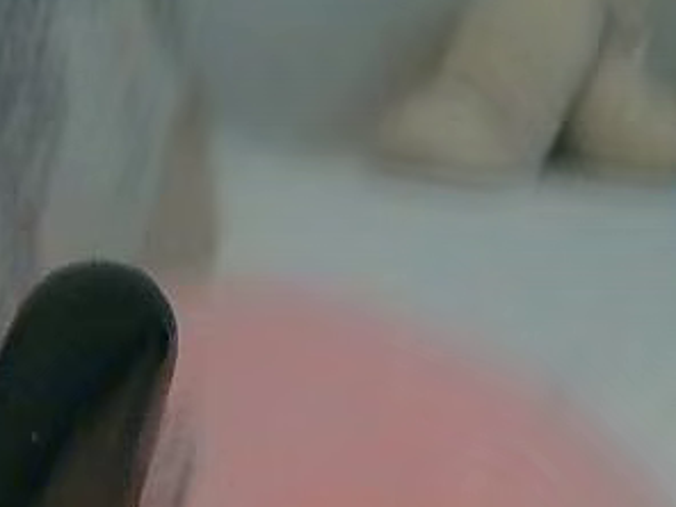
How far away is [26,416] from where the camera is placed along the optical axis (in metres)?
0.073

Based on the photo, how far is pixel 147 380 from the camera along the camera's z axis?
0.302 ft

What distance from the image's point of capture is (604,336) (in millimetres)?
724

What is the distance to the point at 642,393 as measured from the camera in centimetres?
63.0

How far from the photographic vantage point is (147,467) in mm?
100
